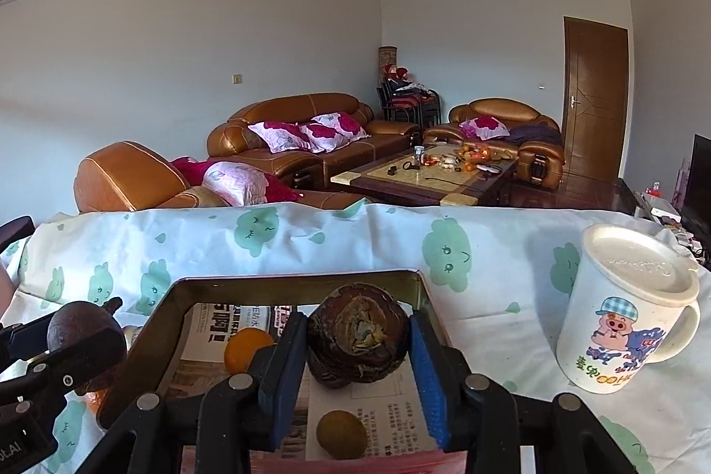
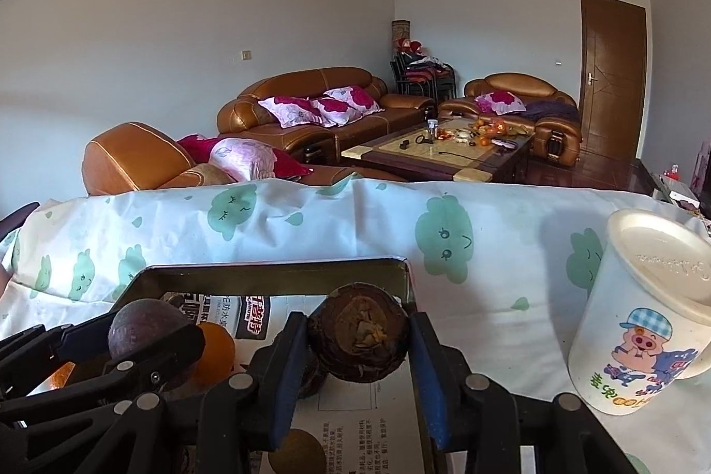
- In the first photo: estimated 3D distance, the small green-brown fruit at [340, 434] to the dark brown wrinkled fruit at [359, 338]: 77 mm
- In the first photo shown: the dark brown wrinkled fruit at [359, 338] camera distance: 106 mm
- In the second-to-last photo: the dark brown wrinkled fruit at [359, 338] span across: 36 mm
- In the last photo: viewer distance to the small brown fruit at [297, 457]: 114 mm
